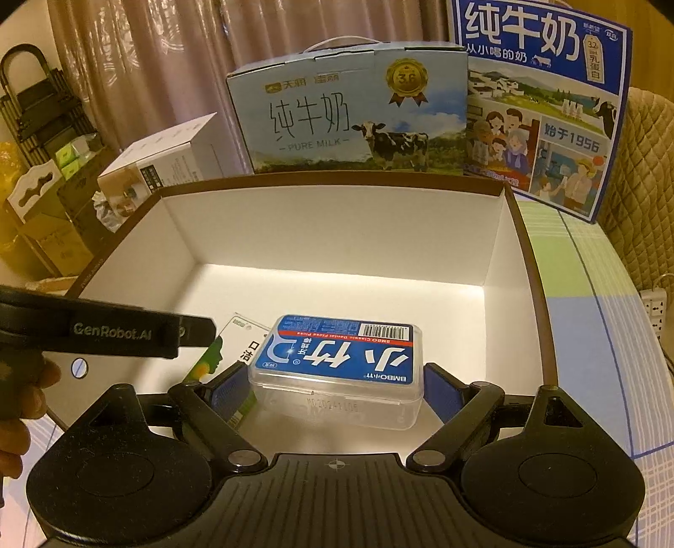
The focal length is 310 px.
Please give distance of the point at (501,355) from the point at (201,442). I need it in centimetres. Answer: 19.6
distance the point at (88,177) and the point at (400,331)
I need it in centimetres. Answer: 125.6
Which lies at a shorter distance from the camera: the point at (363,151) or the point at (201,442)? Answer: point at (201,442)
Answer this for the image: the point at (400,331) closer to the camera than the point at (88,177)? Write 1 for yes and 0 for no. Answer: 1
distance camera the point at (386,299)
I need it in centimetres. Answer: 29.6
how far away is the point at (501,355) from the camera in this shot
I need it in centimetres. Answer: 19.4
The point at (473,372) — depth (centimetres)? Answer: 23.1
